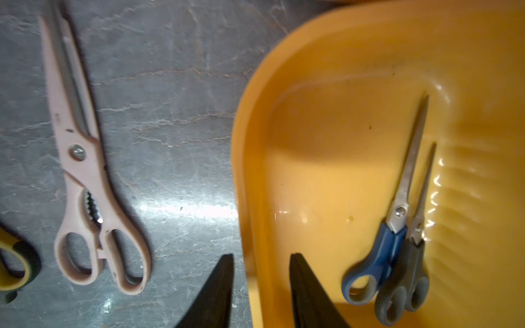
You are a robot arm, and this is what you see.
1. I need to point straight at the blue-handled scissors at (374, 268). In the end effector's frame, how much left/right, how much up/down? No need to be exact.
Right: 10 cm; down: 6 cm.
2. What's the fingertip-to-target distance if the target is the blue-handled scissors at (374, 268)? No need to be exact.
About 12 cm.
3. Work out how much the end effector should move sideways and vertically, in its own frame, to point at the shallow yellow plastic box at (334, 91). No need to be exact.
Right: 5 cm; up: 7 cm.
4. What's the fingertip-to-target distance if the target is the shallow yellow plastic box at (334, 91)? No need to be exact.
About 12 cm.
